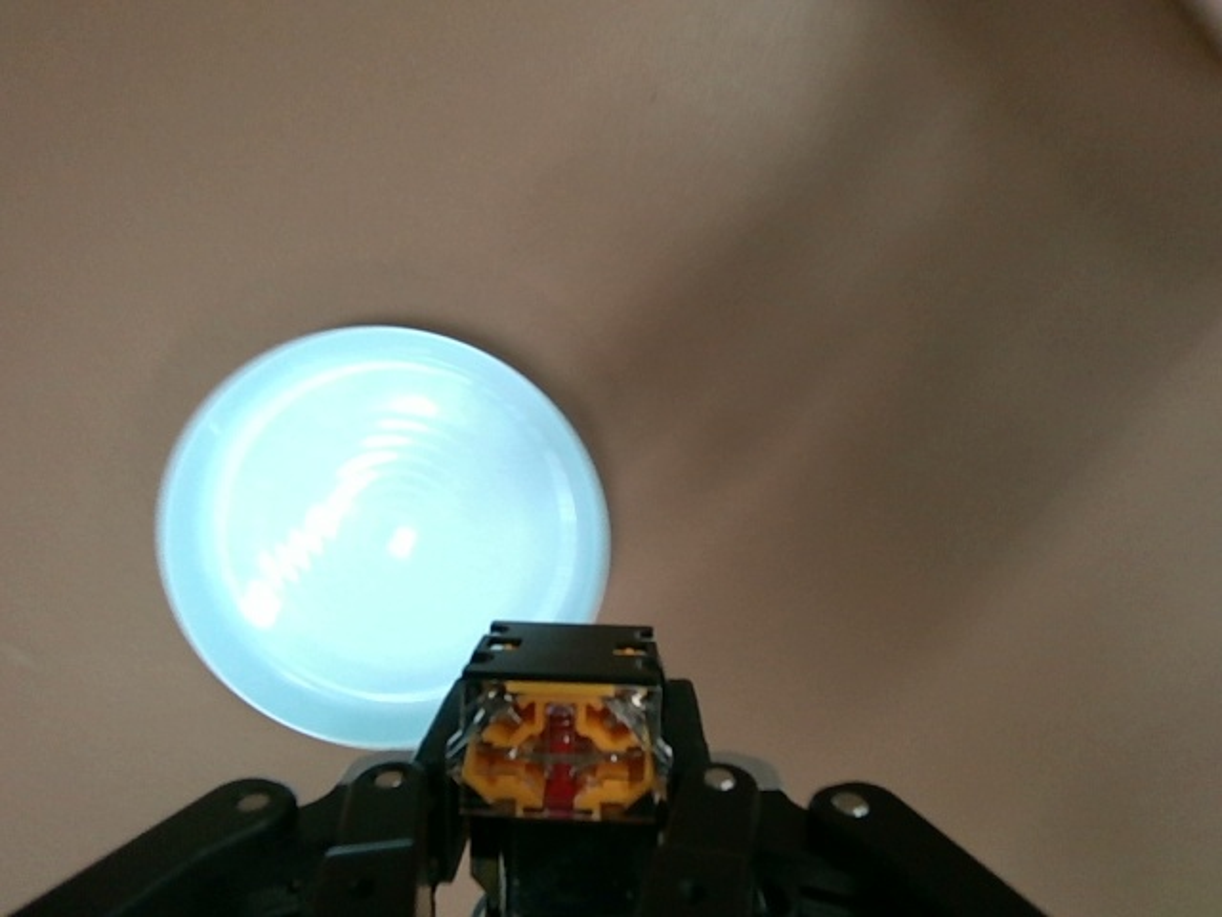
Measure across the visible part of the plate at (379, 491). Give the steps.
Actual size: about 18.5 cm
Edge pixels: (195, 650), (549, 399)
Apparent size = sqrt((549 - 195)^2 + (650 - 399)^2) = 434 px
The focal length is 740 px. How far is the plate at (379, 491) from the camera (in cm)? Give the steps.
Depth = focal length * actual size / apparent size = 740 * 18.5 / 434 = 31.5 cm
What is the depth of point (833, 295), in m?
0.339
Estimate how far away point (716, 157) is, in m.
0.323
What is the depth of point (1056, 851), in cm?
40.0
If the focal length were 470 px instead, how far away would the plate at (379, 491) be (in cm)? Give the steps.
Depth = focal length * actual size / apparent size = 470 * 18.5 / 434 = 20.0 cm
